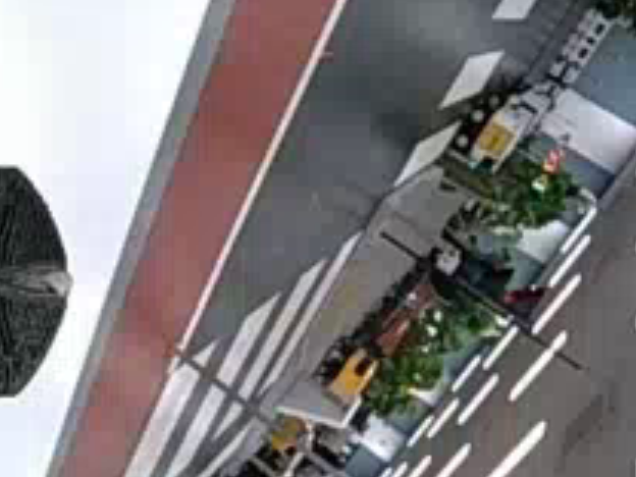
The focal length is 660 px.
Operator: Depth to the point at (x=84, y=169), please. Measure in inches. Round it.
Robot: About 21 in
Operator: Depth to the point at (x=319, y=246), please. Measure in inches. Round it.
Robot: About 219 in
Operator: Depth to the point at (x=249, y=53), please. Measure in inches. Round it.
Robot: About 102 in
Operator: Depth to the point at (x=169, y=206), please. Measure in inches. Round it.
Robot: About 108 in
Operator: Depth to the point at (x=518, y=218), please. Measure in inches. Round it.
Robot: About 354 in
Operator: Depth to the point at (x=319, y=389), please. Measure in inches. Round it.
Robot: About 316 in
